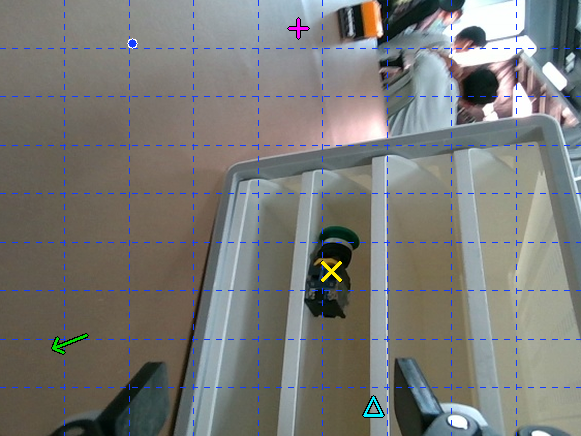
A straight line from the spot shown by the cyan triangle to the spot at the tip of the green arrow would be 0.190 m long.
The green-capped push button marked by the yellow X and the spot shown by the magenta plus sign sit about 0.453 m from each other.
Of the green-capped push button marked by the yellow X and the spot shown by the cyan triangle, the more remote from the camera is the green-capped push button marked by the yellow X.
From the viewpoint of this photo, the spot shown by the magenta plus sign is 0.631 m away.
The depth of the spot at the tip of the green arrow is 0.221 m.
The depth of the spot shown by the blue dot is 0.292 m.
